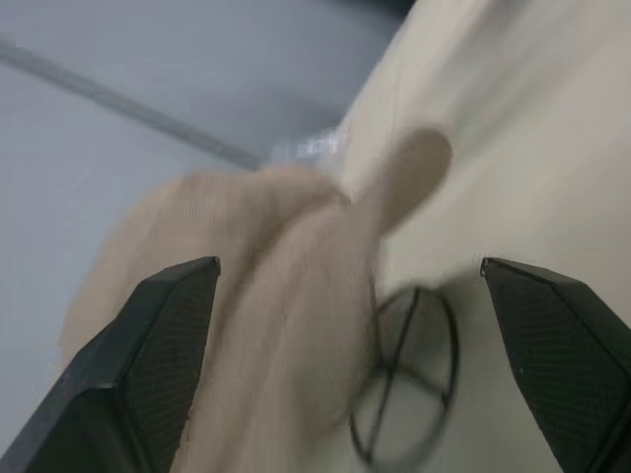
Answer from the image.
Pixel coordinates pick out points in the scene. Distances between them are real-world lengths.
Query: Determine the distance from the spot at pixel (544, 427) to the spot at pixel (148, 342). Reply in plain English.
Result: The estimated distance from the spot at pixel (148, 342) to the spot at pixel (544, 427) is 7.8 cm.
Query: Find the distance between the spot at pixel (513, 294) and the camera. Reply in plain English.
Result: The spot at pixel (513, 294) has a depth from the camera of 9.1 cm.
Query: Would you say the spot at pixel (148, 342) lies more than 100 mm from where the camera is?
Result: No
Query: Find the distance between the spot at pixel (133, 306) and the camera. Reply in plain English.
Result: From the viewpoint of this photo, the spot at pixel (133, 306) is 7.0 cm away.
